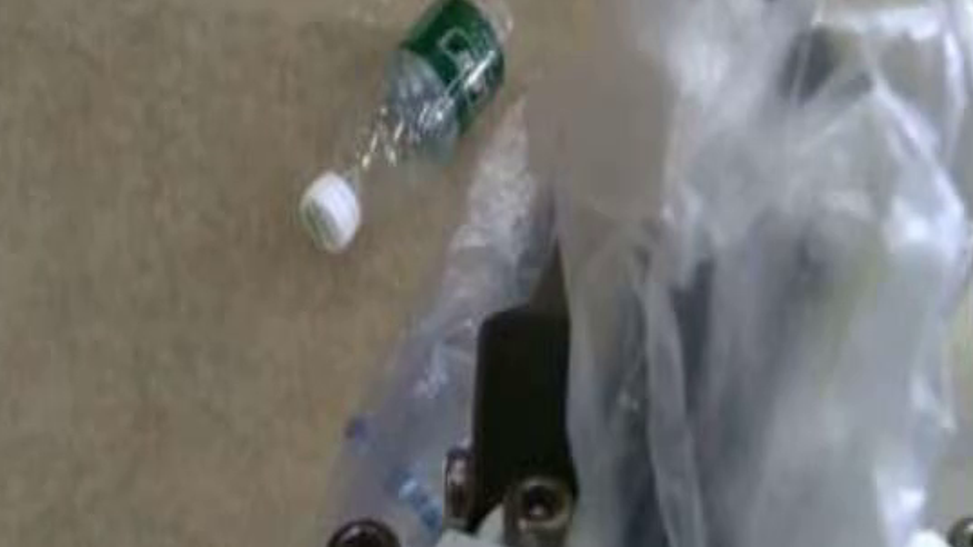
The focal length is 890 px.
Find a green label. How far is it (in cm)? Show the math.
Position in the image: (453, 37)
Edges: (437, 74), (495, 33)
Span in pixels = √((495 − 437)² + (74 − 33)²) = 71 px
Real span ≈ 4.3 cm
Distance = focal length × real span ÷ span in pixels = 890 × 4.3 ÷ 71 = 53.9 cm
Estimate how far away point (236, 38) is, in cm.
52.3
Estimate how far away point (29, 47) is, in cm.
48.1
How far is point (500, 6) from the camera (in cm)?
59.6
